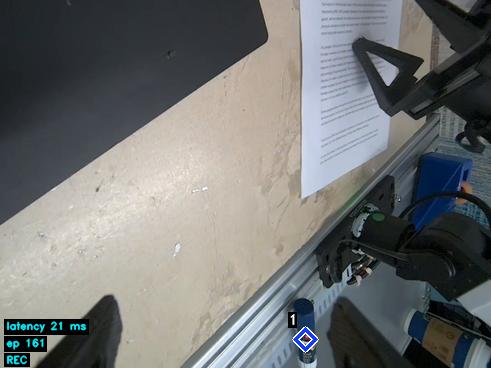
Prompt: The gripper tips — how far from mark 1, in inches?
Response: 12

